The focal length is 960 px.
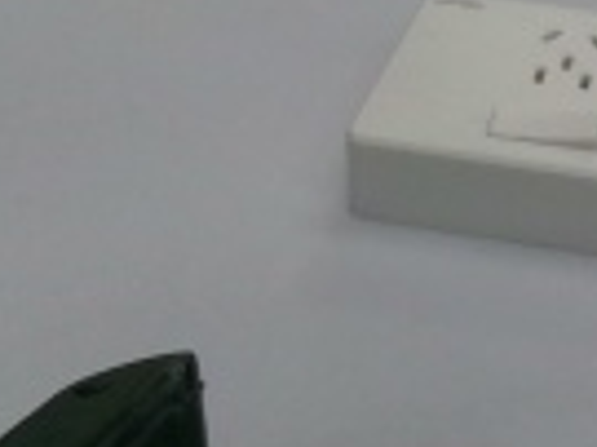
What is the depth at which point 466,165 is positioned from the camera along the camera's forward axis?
24.1cm

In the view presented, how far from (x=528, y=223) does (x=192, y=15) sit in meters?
0.16

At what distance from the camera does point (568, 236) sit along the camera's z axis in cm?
24.1

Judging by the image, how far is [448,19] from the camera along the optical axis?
11.58 inches

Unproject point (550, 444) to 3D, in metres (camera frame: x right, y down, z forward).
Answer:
(0.053, 0.046, 0.195)

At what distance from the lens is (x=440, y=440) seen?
200mm

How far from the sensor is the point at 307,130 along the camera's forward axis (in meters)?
0.30

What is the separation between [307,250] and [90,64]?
120 millimetres

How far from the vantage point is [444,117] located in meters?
0.25

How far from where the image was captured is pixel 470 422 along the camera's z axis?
20.3 centimetres

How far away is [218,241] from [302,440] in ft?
0.23

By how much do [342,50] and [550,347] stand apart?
0.15 m

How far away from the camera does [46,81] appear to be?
1.078 ft

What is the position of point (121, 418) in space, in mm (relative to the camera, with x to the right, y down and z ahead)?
(-13, 15, 77)

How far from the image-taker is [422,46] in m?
0.28

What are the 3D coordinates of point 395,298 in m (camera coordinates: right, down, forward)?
(0.024, 0.018, 0.237)

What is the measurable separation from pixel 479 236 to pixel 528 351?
0.04 m
